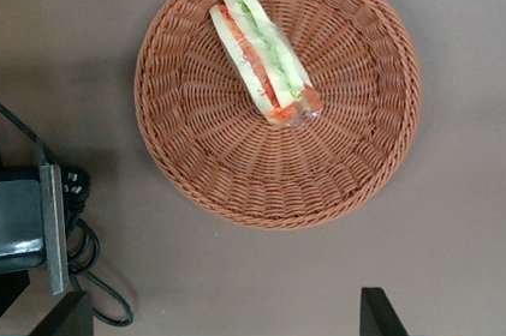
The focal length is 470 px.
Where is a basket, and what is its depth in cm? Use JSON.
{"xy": [259, 175], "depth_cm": 54.6}
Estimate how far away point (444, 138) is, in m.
0.547
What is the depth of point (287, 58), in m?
0.418
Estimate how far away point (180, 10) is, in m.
0.460
